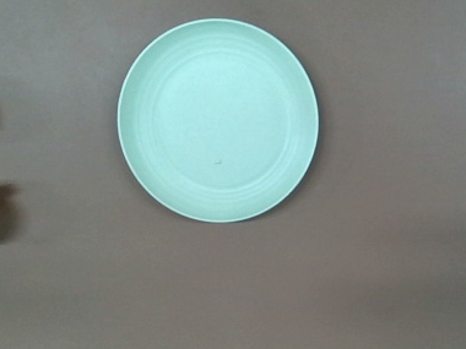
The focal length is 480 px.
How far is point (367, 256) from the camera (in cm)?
58.6
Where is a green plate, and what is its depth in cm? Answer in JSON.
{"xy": [218, 115], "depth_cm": 55.2}
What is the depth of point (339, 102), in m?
0.552
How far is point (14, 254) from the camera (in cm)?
59.6
